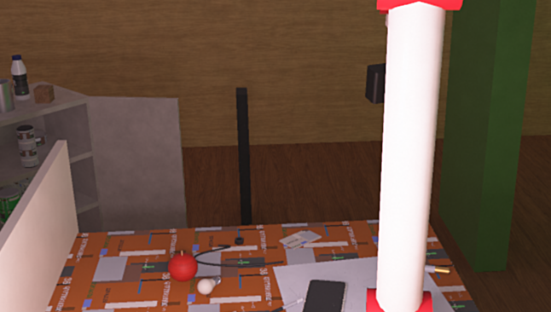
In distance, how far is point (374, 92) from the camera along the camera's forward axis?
53.30 inches

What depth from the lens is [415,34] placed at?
2.898ft

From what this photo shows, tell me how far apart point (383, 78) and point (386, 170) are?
38.9 cm

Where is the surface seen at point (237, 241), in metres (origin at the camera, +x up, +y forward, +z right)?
(-0.194, 1.630, -0.086)

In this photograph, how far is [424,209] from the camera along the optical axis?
1.01 metres

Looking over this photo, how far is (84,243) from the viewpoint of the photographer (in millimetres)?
1654

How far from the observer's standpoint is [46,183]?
4.741 feet

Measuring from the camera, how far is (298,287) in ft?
4.80

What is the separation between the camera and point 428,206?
40.22 inches

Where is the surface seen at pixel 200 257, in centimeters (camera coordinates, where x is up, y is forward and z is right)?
(-22.4, 158.3, -16.4)

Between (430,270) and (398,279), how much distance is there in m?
0.47

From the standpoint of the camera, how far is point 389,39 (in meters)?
0.92

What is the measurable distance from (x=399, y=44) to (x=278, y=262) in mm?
764

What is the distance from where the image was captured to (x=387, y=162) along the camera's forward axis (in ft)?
3.24

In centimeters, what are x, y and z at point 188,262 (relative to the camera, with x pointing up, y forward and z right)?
(-21.8, 146.8, -17.8)
